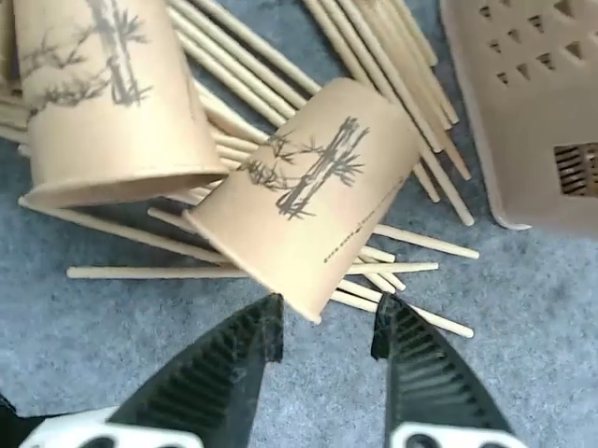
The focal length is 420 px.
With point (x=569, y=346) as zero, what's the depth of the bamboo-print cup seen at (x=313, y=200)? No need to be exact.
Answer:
-5 inches
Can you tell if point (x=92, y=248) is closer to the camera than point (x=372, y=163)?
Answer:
Nope
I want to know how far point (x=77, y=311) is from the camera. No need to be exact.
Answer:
8 inches
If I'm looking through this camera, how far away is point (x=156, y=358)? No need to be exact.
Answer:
9 inches
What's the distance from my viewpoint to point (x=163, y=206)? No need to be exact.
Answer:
9 inches
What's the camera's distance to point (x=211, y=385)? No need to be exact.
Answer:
4 inches
